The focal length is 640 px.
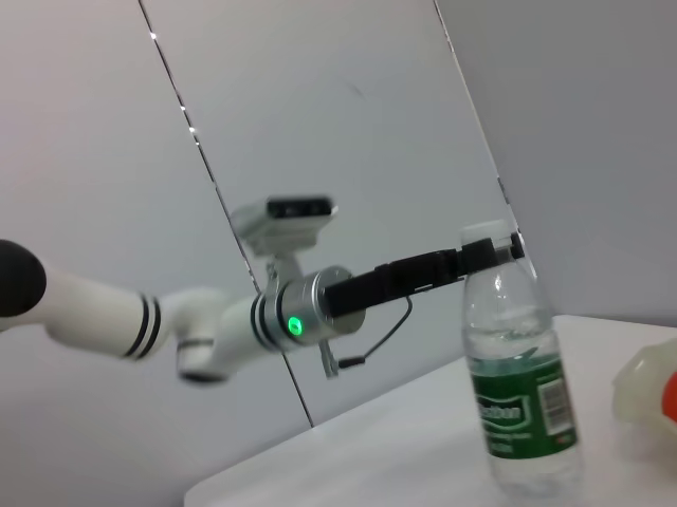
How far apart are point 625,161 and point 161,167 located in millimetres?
565

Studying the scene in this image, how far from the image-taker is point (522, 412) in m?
0.443

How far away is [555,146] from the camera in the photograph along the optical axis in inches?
32.09

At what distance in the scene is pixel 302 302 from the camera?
1.692 ft

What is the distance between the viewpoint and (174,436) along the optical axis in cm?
85.1

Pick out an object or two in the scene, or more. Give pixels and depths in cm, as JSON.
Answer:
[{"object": "bottle", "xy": [520, 401], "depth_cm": 44.1}]

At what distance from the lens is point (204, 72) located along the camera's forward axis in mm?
851

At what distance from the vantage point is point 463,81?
3.077ft

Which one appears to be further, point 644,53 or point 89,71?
point 89,71

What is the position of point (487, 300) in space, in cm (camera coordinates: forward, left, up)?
(45.4, -10.0, -3.2)

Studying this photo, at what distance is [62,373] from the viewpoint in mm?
817

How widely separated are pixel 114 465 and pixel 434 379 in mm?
436

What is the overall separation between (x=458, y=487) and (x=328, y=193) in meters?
0.453

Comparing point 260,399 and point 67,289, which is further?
point 260,399

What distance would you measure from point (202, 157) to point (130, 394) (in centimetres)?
32.3

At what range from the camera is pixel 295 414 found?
89.0 cm

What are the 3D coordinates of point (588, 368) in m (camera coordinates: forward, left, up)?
(0.724, -0.272, -0.127)

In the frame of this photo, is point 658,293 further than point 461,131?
No
